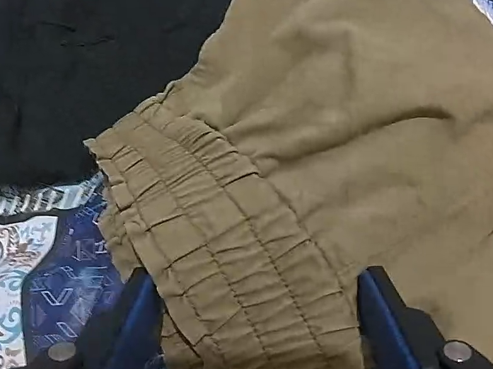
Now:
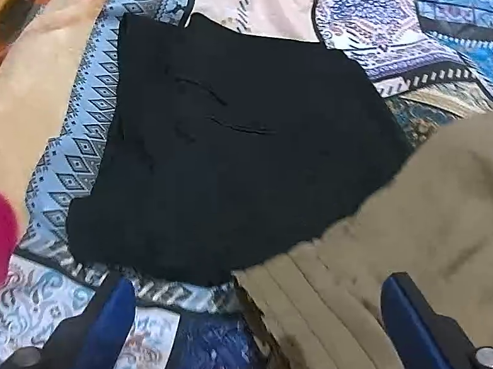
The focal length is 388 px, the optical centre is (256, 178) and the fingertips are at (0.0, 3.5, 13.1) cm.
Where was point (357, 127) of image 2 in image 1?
[203, 2]
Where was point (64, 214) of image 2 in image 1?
out of view
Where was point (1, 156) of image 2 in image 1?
out of view
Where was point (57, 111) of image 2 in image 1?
out of view
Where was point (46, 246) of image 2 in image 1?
out of view
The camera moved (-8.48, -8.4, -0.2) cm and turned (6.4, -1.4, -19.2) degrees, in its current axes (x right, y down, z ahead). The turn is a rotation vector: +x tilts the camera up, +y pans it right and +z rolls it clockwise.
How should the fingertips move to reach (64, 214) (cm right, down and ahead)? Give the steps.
In image 1: out of view, so can't triangulate
Depth ≈ 22.2 cm
Right of the camera ≈ -12.1 cm
Down from the camera ≈ 2.3 cm
Offset = (right, down, depth) − fingertips = (-12.1, 2.3, 22.2) − (0.0, 3.5, 13.1) = (-12.1, -1.2, 9.1) cm
Between the fingers? no
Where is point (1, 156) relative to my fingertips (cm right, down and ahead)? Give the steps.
In image 1: out of view, so can't triangulate
Depth ≈ 23.3 cm
Right of the camera ≈ -18.2 cm
Down from the camera ≈ -1.6 cm
Offset = (right, down, depth) − fingertips = (-18.2, -1.6, 23.3) − (0.0, 3.5, 13.1) = (-18.2, -5.1, 10.2) cm
Between the fingers? no
